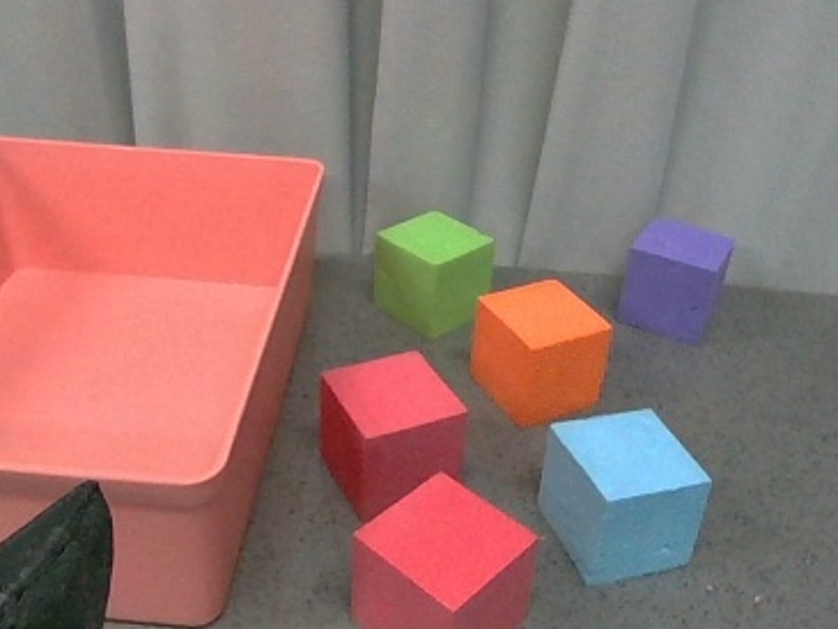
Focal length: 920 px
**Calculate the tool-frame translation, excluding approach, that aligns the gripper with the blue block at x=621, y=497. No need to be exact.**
The gripper should go 9 centimeters to the right and 21 centimeters down.

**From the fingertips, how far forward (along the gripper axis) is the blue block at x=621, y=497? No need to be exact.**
Around 26 centimeters forward.

